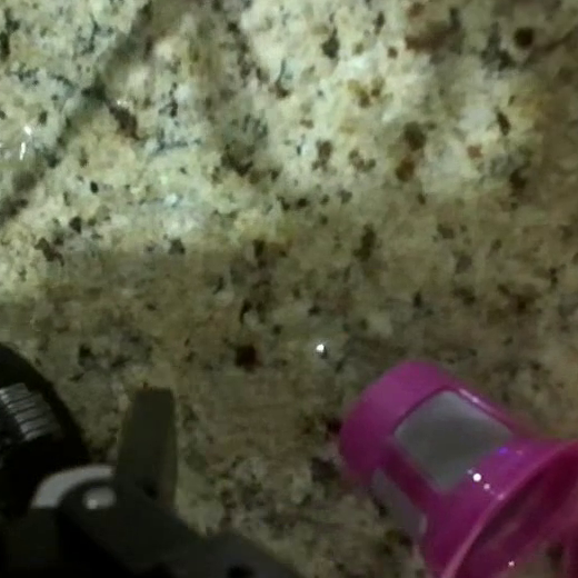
Question: The pink reusable coffee pod seen at x=476, y=482 is how far from the camera? Round it.
Answer: 17 centimeters

Question: I'd like the real length of the pink reusable coffee pod seen at x=476, y=482, please. Round it.
Answer: 6 centimeters

Question: How wide is the pink reusable coffee pod seen at x=476, y=482 from the gripper's point of view? Round it.
Answer: 4 centimeters

